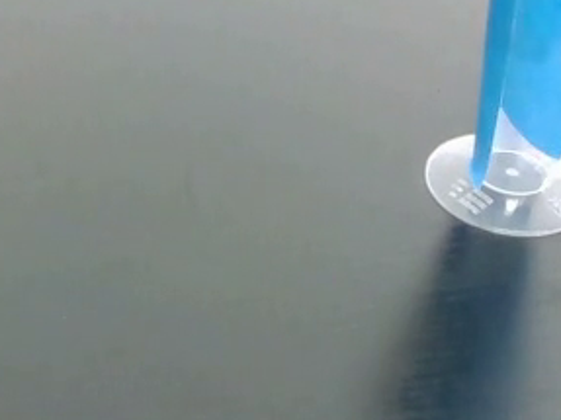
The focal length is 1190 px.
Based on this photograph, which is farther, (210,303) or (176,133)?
(176,133)

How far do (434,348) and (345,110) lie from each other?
11.9cm

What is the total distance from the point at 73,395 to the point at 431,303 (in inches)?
4.17

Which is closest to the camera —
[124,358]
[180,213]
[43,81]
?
[124,358]

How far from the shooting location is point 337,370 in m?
0.31

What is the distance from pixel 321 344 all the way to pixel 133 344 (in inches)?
1.99

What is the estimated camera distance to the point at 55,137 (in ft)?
1.27

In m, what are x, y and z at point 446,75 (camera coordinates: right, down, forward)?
(0.060, -0.048, 0.442)

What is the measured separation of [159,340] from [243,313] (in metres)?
0.03

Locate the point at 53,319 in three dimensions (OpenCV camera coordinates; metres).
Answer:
(-0.061, 0.030, 0.318)

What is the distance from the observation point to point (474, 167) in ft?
1.25

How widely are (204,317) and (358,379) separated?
0.151 ft

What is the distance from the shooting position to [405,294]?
0.34 m

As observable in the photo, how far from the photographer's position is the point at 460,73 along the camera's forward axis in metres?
0.44

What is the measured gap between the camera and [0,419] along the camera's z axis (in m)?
0.29

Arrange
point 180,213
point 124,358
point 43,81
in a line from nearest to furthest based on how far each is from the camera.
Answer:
1. point 124,358
2. point 180,213
3. point 43,81

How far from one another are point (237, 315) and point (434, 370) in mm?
55

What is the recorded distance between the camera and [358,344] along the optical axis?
1.055 feet

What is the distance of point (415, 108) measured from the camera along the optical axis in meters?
0.42

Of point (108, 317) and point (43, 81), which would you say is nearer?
point (108, 317)

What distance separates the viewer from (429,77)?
0.44 metres

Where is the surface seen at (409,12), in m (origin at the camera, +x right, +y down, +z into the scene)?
(0.050, -0.077, 0.477)

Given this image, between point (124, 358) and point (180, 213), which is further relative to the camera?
point (180, 213)
